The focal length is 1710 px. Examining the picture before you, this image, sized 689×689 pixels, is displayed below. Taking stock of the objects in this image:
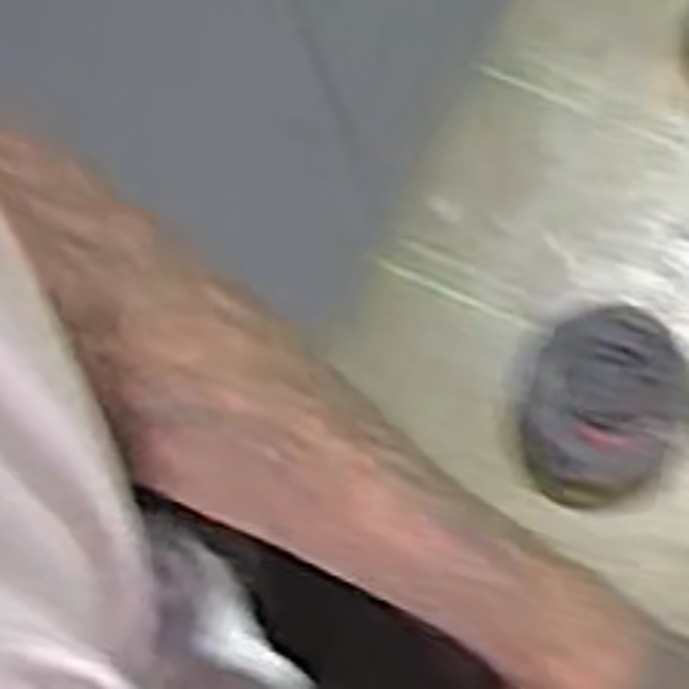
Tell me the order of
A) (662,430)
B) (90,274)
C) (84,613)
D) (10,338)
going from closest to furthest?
(10,338) → (84,613) → (90,274) → (662,430)

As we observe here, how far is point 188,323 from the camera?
1.686 ft

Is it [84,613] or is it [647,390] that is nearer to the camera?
[84,613]

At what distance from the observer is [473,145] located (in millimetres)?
731

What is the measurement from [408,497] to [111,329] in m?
0.101

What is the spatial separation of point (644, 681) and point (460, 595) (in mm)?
60

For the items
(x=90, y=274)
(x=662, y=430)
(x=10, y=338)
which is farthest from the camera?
(x=662, y=430)

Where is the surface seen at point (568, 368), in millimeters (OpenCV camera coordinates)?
(87, 10, 664)

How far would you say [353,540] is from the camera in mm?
519

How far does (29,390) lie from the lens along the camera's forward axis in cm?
41.4

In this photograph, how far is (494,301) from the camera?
708mm

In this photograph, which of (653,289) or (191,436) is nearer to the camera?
(191,436)

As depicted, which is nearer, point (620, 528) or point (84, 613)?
point (84, 613)

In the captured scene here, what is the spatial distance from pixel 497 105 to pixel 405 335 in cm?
11.2

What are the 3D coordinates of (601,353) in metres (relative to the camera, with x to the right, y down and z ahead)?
(0.100, 0.004, 0.664)

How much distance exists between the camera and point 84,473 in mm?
452

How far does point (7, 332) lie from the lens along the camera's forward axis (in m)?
0.402

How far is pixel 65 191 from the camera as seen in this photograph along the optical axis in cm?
50.8

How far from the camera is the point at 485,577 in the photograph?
51.1cm

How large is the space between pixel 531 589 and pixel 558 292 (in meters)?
0.224

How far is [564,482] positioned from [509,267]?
9.8 cm

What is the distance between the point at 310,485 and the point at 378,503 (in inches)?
0.82

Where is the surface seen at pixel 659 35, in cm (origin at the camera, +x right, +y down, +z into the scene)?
(13.8, -13.5, 74.0)
